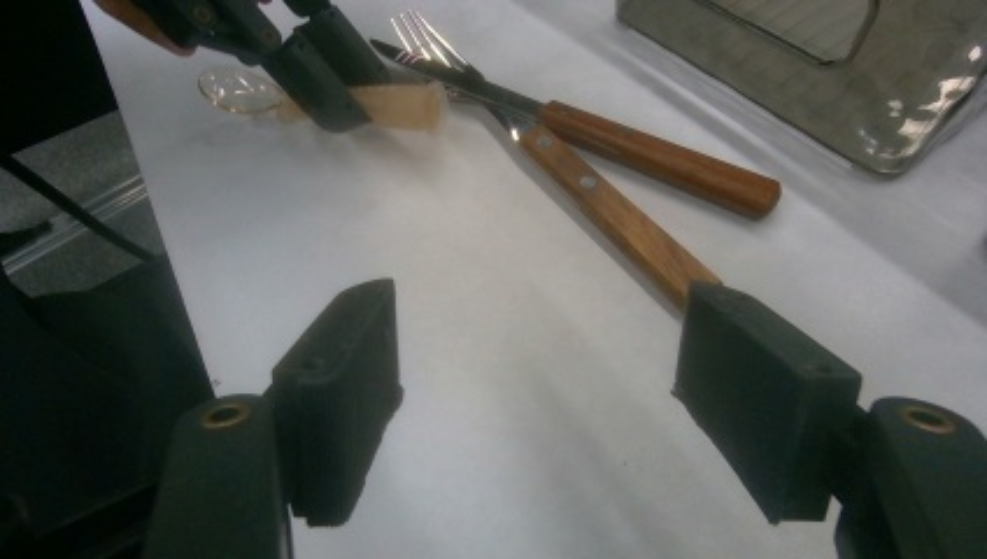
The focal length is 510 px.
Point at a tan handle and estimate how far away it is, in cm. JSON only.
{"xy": [741, 192], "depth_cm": 18.0}
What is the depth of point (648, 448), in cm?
15.3
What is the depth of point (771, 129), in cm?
20.6
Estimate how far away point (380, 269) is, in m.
0.20
